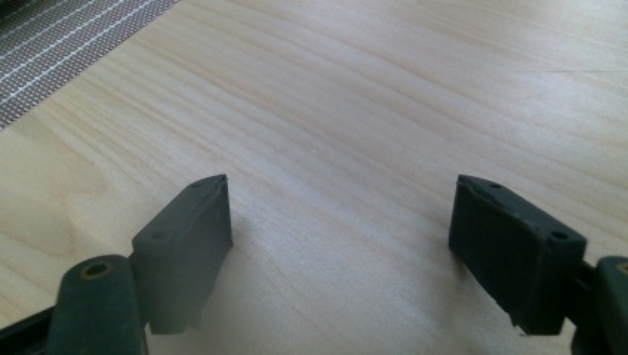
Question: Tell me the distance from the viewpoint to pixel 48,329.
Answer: 0.054 m

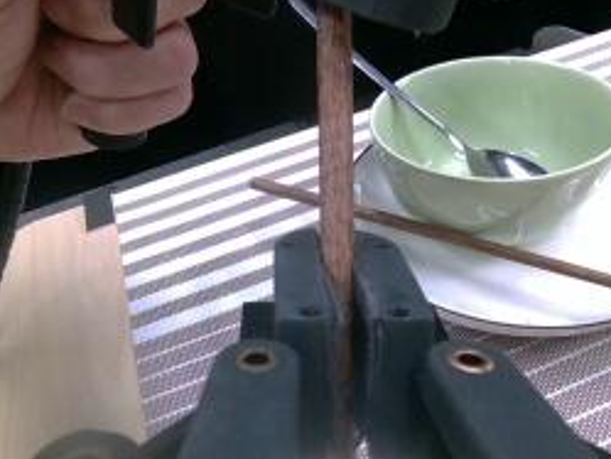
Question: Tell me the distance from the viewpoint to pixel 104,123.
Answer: 0.187 m

